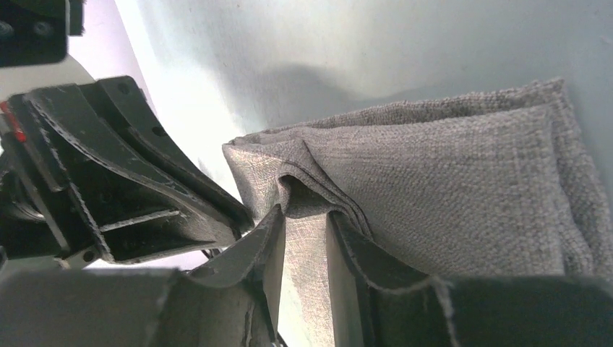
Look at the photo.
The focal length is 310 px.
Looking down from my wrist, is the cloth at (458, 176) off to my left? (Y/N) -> N
